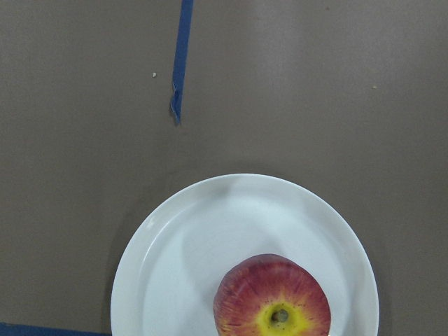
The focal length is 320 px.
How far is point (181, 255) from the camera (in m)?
0.244
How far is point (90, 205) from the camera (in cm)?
25.4
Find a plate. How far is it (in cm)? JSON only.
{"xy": [225, 220], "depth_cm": 24.8}
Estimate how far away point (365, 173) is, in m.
0.258
